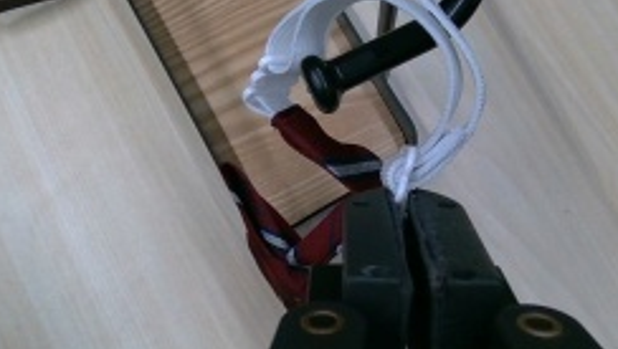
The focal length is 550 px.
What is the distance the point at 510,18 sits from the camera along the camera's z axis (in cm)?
32.5

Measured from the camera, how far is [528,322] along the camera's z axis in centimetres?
6.8

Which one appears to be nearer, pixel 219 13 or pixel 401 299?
pixel 401 299

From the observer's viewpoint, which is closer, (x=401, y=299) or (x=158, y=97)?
(x=401, y=299)

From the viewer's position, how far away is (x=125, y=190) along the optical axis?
1.017 ft

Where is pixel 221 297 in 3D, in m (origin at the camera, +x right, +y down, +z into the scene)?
(-0.047, 0.067, 0.300)

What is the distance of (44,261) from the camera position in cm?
30.4

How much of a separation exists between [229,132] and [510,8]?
7.19 inches

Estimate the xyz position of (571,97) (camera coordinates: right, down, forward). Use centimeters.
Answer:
(15.5, -4.6, 31.7)

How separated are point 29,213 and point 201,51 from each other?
129mm

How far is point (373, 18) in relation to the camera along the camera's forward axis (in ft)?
1.055

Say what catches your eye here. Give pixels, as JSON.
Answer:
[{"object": "bow", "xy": [317, 241]}]

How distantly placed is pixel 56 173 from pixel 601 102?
31.5 centimetres

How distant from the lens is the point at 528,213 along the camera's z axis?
0.306 meters

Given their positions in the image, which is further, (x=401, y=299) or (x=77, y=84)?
(x=77, y=84)

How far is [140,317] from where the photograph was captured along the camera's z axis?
0.299 m

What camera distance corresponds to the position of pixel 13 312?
0.300m

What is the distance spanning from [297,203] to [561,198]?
0.151m
